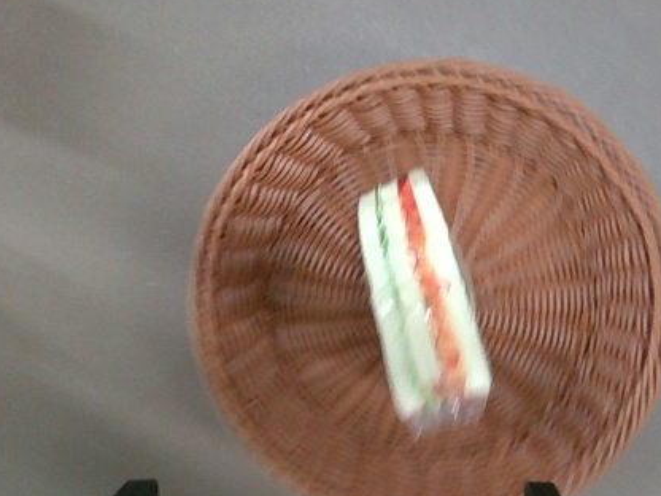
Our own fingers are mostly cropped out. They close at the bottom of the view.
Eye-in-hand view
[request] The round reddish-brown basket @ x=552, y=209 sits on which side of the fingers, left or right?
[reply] Right
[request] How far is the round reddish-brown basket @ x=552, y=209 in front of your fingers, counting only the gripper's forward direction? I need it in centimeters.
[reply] Roughly 25 cm
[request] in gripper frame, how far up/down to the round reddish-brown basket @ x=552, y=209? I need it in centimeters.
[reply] Up by 7 cm
